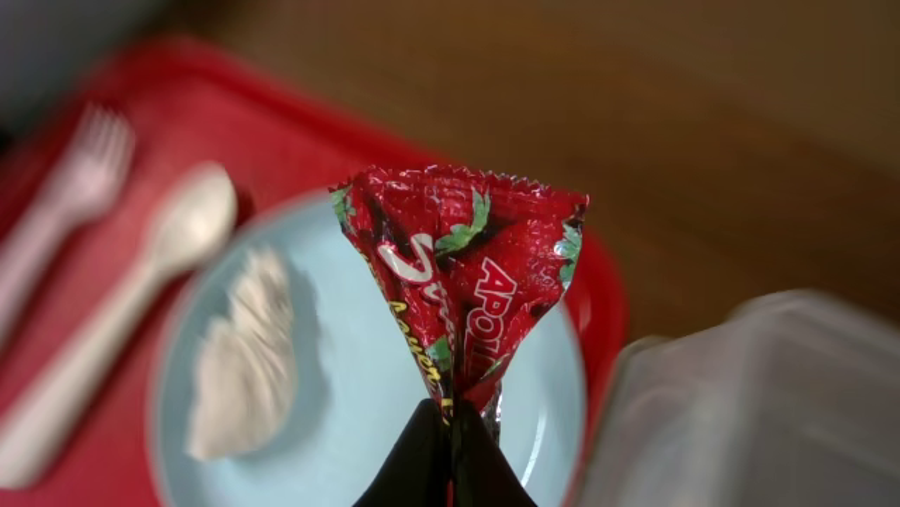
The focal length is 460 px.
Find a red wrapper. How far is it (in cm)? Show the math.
Location: (464, 237)
Edge pixels: (390, 307), (587, 201)
Span in pixels = √((587 − 390)² + (307 − 201)²) = 224 px
Actual span ≈ 4.5 cm
Depth = focal length × actual span / span in pixels = 460 × 4.5 / 224 = 9.2 cm
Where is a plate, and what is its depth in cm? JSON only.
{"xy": [314, 469], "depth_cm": 20.3}
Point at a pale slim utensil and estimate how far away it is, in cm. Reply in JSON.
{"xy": [194, 217], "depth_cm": 22.3}
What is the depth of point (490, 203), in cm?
9.1
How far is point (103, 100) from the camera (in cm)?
23.5
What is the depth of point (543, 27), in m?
0.299
